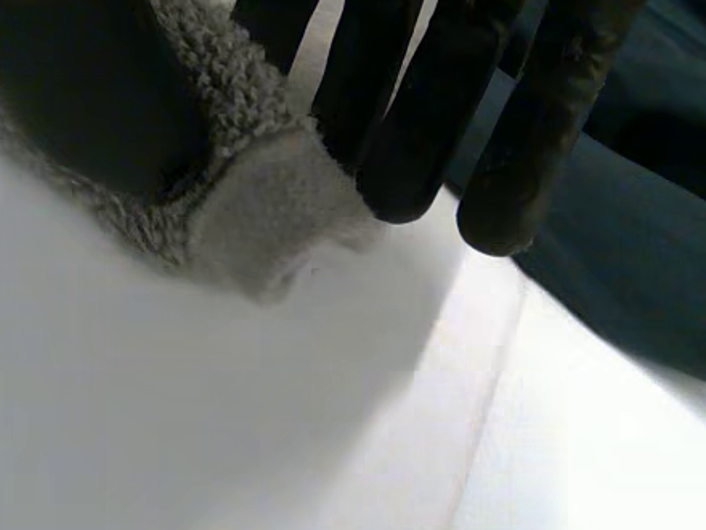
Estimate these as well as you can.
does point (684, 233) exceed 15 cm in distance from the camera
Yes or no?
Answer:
yes
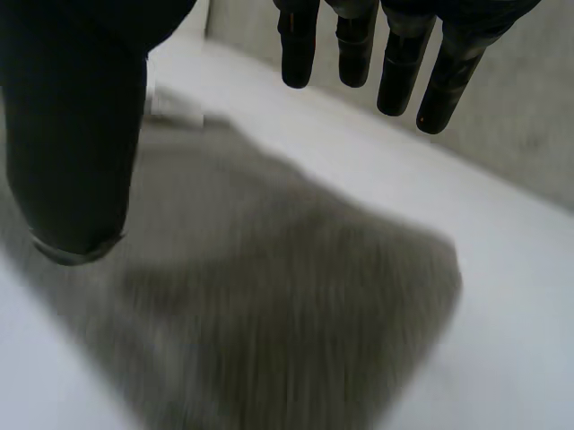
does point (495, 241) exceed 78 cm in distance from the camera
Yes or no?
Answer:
no
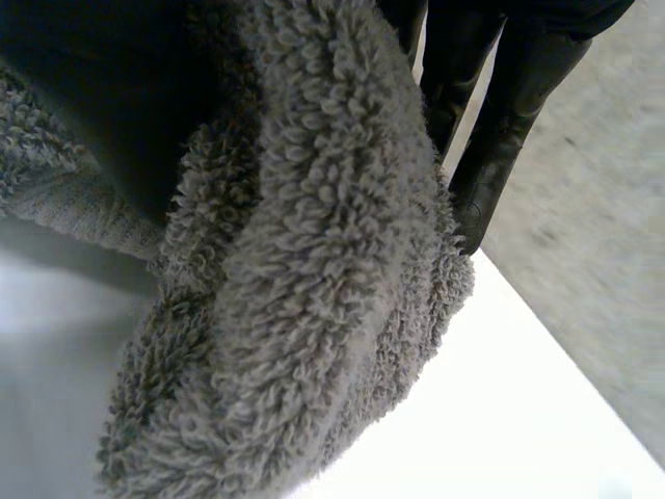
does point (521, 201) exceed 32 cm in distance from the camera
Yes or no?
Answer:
yes
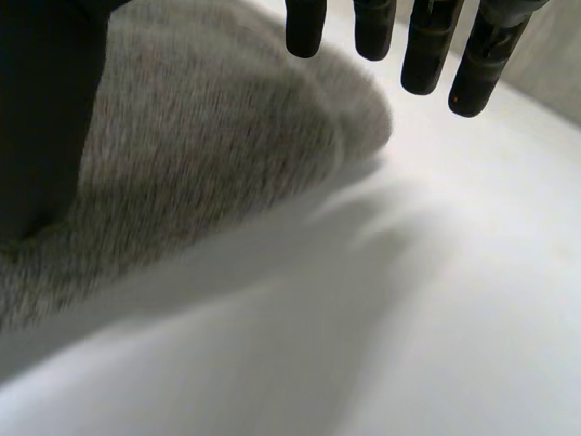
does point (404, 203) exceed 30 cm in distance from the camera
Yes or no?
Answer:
no
